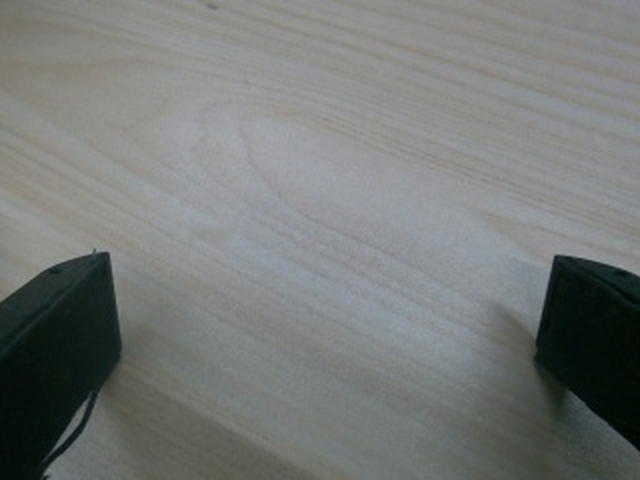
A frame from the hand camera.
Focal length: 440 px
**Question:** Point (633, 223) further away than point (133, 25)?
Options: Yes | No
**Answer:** No

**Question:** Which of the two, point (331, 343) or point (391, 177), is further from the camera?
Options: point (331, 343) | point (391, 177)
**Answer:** point (391, 177)

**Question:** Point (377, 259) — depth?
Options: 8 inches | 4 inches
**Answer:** 4 inches

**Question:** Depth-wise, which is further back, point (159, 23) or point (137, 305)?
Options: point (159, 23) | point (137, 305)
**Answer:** point (159, 23)

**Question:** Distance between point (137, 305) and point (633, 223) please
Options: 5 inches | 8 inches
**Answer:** 5 inches

